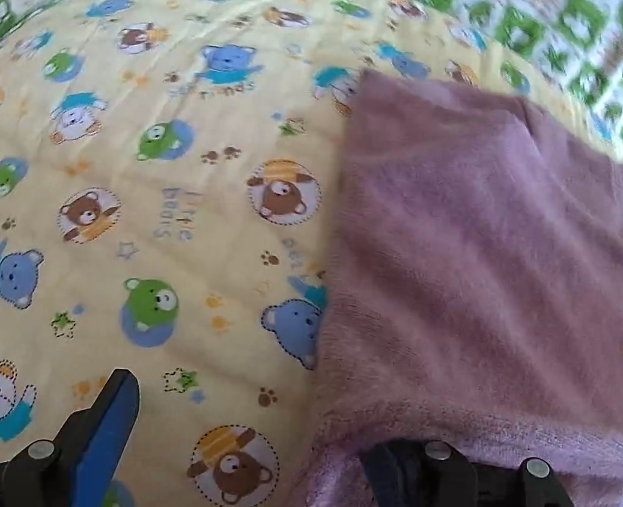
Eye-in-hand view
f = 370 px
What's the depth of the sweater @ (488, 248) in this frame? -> 5.3 inches
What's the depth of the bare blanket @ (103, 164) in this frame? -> 6.0 inches
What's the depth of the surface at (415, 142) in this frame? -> 6.2 inches
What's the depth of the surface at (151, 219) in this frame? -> 5.8 inches
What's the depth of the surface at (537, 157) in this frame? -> 6.2 inches
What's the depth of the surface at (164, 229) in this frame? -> 5.8 inches
